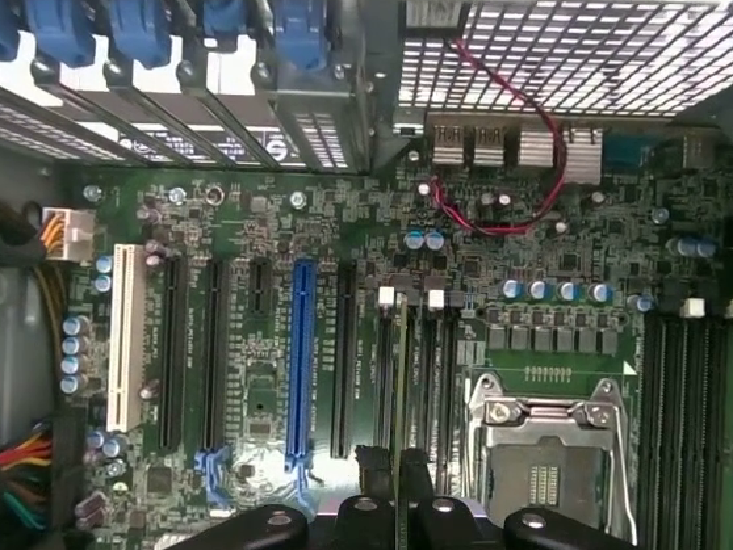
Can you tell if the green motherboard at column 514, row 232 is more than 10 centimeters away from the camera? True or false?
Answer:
true
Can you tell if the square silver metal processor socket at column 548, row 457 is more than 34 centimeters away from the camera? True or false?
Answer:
false
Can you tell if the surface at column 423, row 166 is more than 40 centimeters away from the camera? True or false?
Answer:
false
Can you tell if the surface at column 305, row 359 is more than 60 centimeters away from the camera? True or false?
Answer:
false
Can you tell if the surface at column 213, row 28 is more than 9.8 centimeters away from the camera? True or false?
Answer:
true
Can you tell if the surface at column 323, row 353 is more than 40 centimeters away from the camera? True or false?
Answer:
false
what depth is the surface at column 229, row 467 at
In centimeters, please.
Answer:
approx. 25 centimeters
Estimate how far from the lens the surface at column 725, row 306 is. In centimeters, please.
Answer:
approx. 23 centimeters
